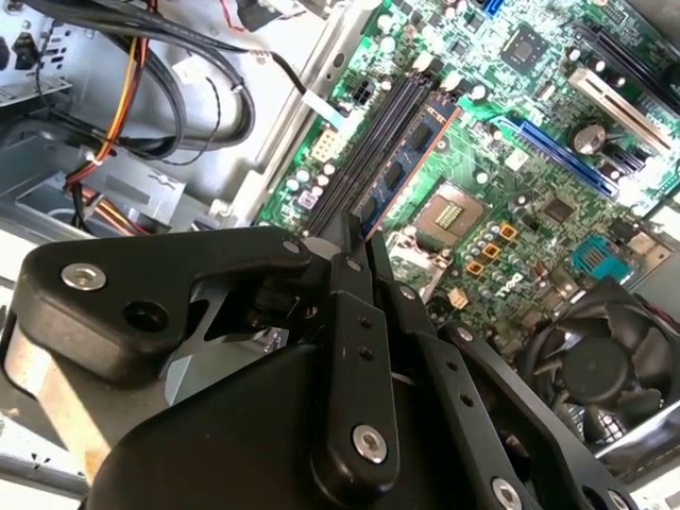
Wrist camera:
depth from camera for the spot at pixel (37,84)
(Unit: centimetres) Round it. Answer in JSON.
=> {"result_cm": 23}
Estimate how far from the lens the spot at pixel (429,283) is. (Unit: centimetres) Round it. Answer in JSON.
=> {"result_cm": 33}
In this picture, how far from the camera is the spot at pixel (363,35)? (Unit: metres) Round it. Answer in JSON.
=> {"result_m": 0.25}
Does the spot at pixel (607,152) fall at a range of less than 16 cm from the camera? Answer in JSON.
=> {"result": false}
